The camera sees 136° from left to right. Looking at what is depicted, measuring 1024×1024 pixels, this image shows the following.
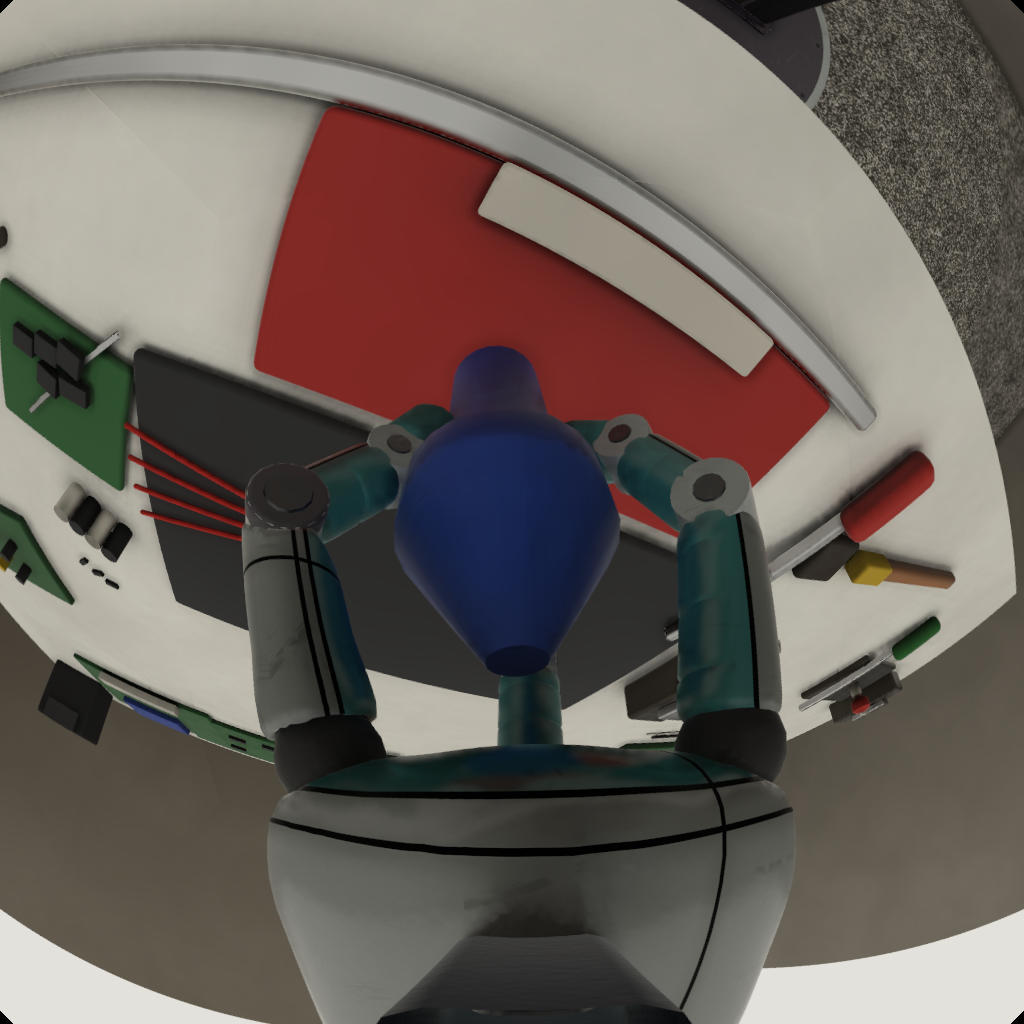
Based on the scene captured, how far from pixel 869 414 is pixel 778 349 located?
85 mm

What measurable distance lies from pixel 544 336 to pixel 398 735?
27.11 inches

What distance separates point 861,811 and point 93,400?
2408 millimetres

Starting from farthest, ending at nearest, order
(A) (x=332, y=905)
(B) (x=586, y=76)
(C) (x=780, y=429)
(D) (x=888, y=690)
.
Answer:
1. (D) (x=888, y=690)
2. (C) (x=780, y=429)
3. (B) (x=586, y=76)
4. (A) (x=332, y=905)

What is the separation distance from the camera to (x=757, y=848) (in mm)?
29

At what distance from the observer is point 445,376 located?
0.606 feet

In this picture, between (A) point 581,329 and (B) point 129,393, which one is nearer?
(A) point 581,329

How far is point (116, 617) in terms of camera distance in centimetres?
42.3

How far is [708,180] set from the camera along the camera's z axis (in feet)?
0.43

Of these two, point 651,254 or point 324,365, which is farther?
point 324,365

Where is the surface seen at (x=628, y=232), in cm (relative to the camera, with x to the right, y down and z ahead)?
(4.1, -9.8, 12.5)

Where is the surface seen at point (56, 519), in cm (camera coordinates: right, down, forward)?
(-49.5, 0.8, 28.0)

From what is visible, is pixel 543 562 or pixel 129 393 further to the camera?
pixel 129 393

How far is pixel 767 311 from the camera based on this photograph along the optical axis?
0.15m

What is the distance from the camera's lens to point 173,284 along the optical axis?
0.15m

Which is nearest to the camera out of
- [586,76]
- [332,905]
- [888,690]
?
[332,905]

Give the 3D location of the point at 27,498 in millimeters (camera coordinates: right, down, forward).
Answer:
(-536, -15, 257)

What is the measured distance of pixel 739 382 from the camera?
182 mm

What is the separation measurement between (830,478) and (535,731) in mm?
278

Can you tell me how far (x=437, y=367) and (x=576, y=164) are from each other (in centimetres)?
10.4

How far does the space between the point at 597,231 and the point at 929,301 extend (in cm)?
22.0

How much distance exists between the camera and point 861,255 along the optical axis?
140 millimetres

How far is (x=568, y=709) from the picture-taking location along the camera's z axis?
53.2 centimetres
